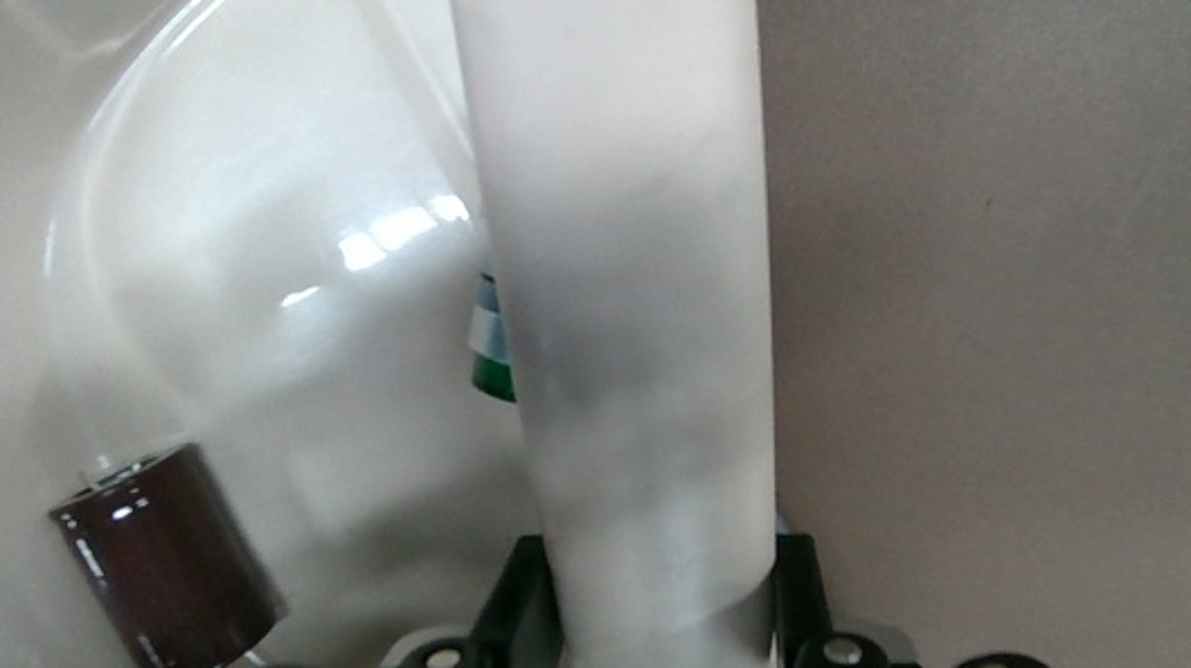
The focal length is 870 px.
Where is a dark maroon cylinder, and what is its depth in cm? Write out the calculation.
Location: (158, 545)
Endpoints: (119, 473), (224, 664)
Size in pixels = √((224 - 119)² + (664 - 473)²) = 218 px
Actual size ≈ 5.0 cm
Depth = focal length × actual size / size in pixels = 870 × 5.0 / 218 = 20.0 cm
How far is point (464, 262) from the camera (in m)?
0.20
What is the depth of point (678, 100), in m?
0.12
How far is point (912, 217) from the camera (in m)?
0.19
